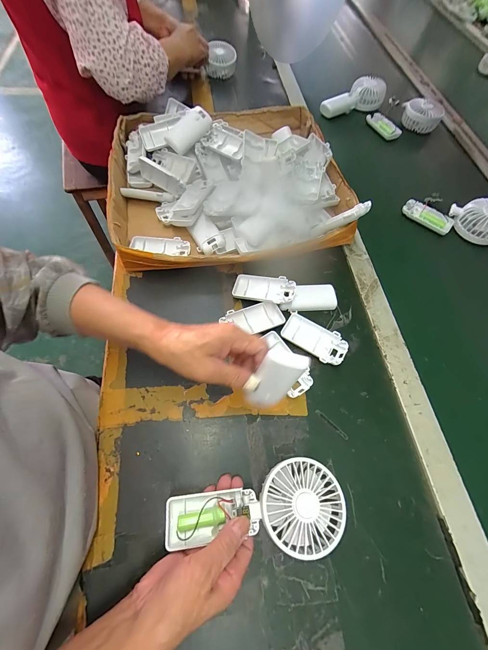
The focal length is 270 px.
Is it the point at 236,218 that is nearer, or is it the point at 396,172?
the point at 236,218

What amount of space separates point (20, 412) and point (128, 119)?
1.845 feet

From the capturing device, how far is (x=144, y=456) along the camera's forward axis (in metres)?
0.331

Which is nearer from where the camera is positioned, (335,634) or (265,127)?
(335,634)

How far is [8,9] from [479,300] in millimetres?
1094

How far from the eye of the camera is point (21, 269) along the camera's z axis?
0.299 metres

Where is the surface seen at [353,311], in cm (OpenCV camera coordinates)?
(17.8, -2.1, 44.3)

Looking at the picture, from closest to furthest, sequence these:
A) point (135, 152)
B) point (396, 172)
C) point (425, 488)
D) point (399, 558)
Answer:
point (399, 558) → point (425, 488) → point (135, 152) → point (396, 172)

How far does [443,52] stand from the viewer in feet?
3.945

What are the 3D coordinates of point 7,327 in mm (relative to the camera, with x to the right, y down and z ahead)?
(-246, 3, 285)

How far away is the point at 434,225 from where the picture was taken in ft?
1.738

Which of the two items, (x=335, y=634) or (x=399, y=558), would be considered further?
(x=399, y=558)

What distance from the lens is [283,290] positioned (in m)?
0.432

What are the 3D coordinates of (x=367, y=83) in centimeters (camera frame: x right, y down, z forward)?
(31.2, -60.8, 68.8)

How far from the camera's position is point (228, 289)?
1.454ft

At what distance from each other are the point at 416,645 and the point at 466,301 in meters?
0.539

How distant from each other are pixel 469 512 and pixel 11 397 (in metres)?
0.490

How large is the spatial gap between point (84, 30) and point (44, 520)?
70.8 cm

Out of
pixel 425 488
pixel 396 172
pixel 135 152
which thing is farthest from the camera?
pixel 396 172

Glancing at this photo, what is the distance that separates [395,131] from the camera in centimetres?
65.5

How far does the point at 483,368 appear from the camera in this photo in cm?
55.9

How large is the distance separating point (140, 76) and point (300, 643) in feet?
2.735

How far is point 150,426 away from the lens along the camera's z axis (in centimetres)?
34.7
